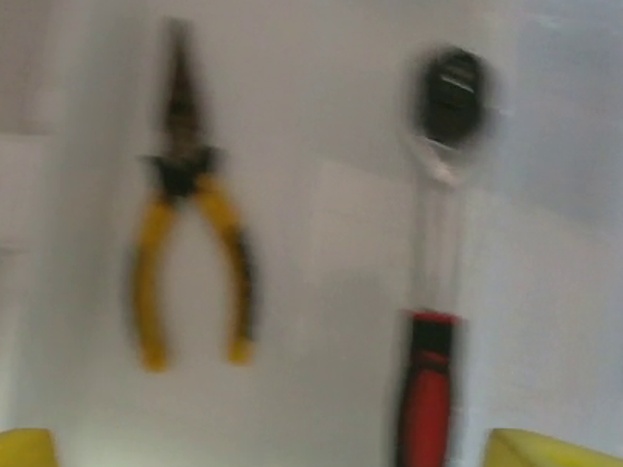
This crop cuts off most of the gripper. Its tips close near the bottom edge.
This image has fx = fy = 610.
Centering the tool tip on the wrench at (427,398) calls for a sideways translation of 47mm to the right.
Centering the tool tip on the yellow-handled pliers at (183,172) calls for a sideways translation of 39mm to the left.
Along the tool axis, the yellow-handled pliers at (183,172) sit beyond the tool tip by 191mm.
The approach depth from the fingertips to the wrench at (427,398) is about 70mm.
